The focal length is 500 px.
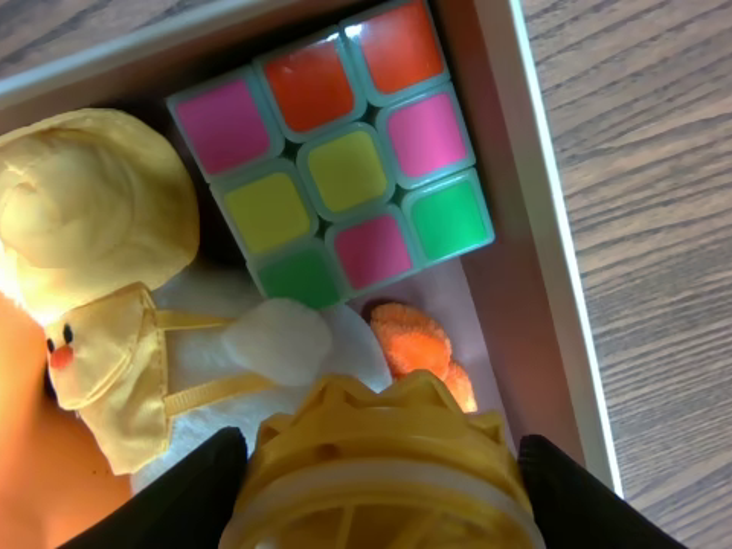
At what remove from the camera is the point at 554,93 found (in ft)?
0.531

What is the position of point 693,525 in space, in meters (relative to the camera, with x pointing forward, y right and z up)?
(0.242, 0.166, -0.127)

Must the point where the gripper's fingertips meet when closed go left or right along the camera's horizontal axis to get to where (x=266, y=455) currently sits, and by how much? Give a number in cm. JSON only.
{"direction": "left", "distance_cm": 1.8}

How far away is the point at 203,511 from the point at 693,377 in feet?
0.705

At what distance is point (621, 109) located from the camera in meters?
0.166

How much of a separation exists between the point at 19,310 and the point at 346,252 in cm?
8.5

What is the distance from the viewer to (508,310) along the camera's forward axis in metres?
0.147

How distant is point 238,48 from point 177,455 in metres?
0.091

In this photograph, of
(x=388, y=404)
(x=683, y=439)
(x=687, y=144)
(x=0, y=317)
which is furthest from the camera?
(x=683, y=439)

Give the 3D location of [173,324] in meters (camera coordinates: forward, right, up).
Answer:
(0.120, -0.046, -0.012)

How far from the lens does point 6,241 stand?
0.361 ft

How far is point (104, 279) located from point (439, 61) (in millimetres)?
89

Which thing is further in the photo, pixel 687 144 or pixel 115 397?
pixel 687 144

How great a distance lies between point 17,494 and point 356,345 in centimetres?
9.1

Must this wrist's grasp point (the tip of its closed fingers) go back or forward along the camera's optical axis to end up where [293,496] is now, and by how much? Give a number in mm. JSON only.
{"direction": "back", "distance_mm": 26}

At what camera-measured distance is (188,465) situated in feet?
0.252

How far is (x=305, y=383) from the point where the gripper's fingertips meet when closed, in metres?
0.029

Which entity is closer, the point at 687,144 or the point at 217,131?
the point at 217,131

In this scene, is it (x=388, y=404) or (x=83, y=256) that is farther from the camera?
(x=83, y=256)

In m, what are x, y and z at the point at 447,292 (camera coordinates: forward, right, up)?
(0.182, 0.030, -0.006)

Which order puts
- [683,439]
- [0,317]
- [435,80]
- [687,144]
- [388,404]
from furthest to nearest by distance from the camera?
1. [683,439]
2. [687,144]
3. [0,317]
4. [435,80]
5. [388,404]

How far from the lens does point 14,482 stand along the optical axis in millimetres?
124

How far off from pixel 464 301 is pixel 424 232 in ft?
0.253

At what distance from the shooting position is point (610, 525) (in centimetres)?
6.0

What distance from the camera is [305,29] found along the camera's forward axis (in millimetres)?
101

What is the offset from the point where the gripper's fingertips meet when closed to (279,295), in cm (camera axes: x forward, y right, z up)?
(1.9, -2.2, 2.9)

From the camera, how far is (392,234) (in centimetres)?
11.2
